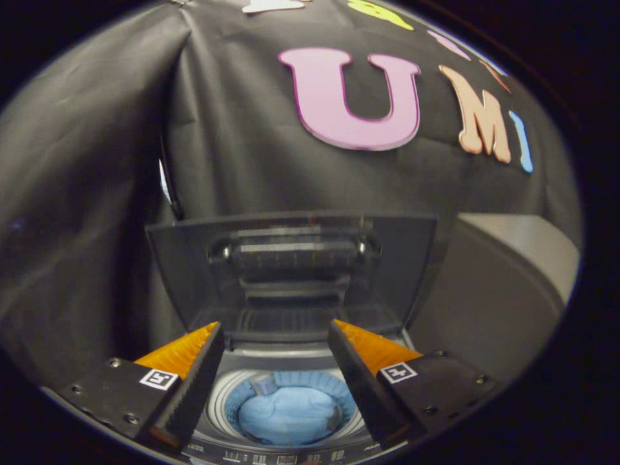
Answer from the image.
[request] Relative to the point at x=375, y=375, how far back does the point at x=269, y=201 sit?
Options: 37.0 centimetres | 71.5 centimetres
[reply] 37.0 centimetres
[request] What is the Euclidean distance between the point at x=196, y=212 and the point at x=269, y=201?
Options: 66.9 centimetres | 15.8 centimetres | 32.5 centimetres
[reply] 15.8 centimetres
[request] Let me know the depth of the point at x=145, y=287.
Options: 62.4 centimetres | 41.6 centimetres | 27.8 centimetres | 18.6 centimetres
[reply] 27.8 centimetres
